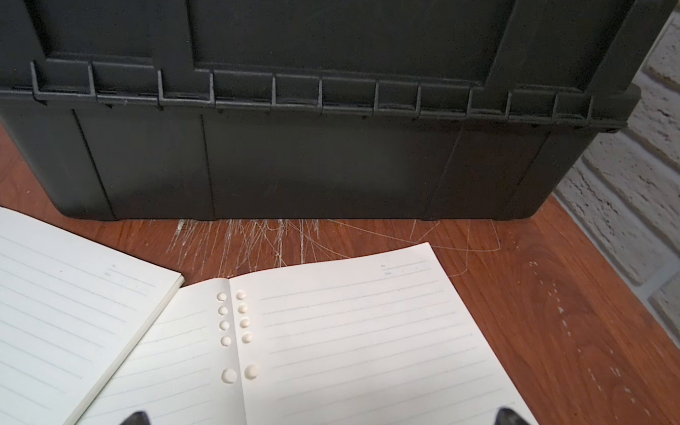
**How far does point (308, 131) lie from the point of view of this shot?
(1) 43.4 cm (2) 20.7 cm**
2

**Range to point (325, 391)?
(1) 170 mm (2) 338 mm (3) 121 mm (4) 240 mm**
1

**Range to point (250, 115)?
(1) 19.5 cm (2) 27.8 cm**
1

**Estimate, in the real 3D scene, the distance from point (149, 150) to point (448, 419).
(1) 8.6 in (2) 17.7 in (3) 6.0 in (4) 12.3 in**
1

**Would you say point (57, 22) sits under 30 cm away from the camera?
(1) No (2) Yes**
2

